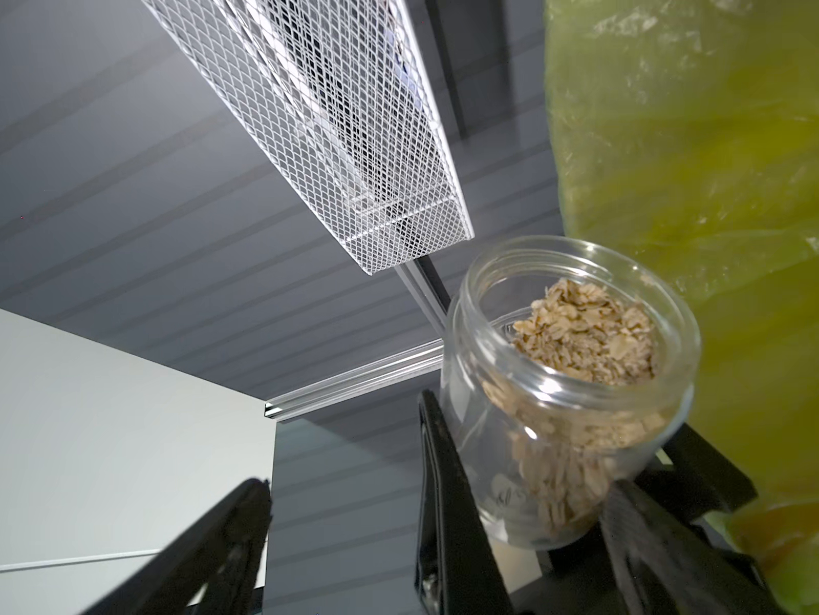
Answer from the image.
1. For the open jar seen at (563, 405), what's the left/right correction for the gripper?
right 1.3 in
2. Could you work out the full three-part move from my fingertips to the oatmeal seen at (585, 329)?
right 1.9 in / up 1.2 in / forward 1.4 in
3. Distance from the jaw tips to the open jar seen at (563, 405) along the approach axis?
0.3 in
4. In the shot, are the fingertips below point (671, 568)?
no
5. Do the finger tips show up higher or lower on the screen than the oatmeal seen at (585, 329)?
lower
